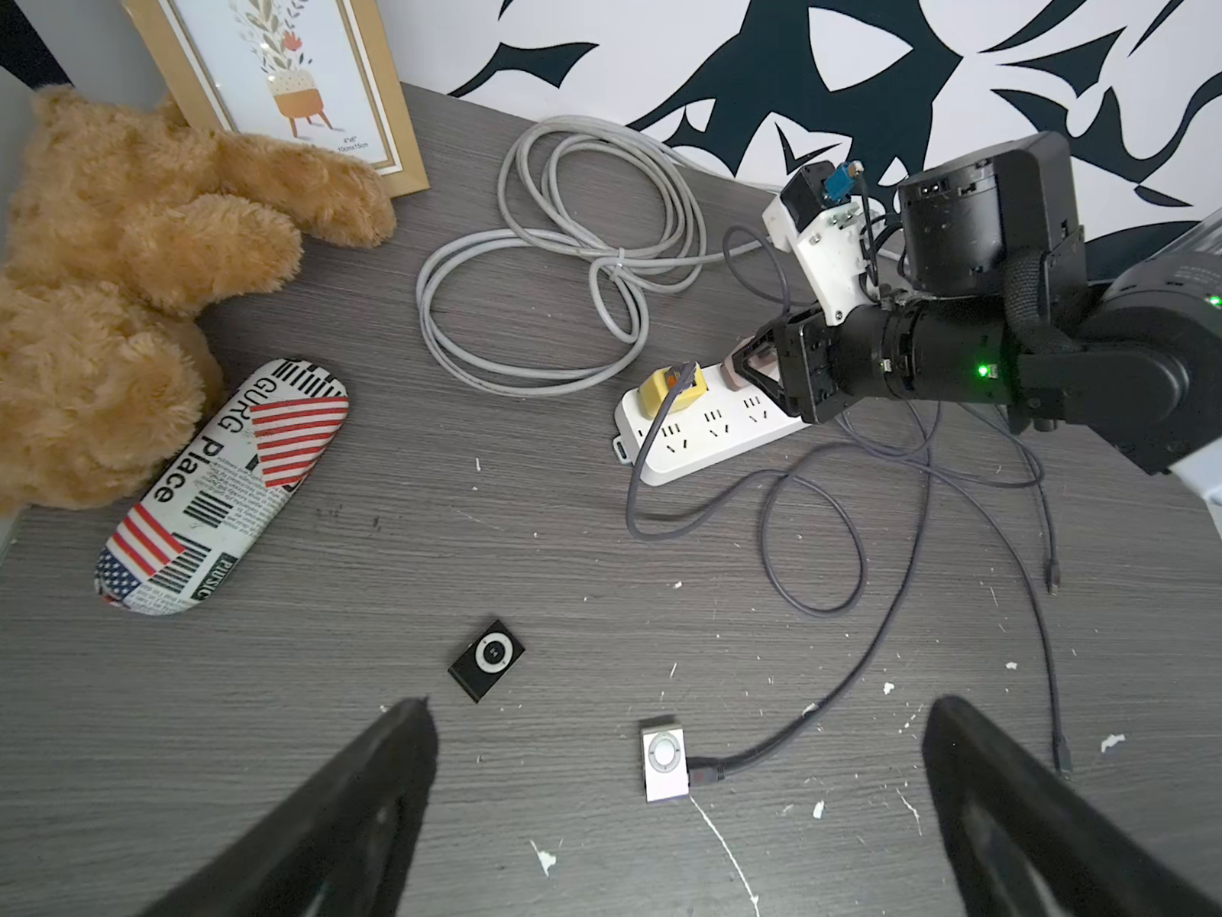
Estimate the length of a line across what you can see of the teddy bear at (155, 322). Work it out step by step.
True size ≈ 23.3 cm
Opposite edges: (87, 508), (226, 131)
Apparent size = √((226 − 87)² + (508 − 131)²) = 402 px
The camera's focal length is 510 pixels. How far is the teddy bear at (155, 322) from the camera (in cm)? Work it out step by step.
Distance = focal length × true size ÷ apparent size = 510 × 23.3 ÷ 402 = 29.6 cm
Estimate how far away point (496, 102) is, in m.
0.541
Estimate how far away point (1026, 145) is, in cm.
22.5
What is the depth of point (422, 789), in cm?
9.3
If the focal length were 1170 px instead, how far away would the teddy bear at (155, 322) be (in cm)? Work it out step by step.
Distance = focal length × true size ÷ apparent size = 1170 × 23.3 ÷ 402 = 67.8 cm
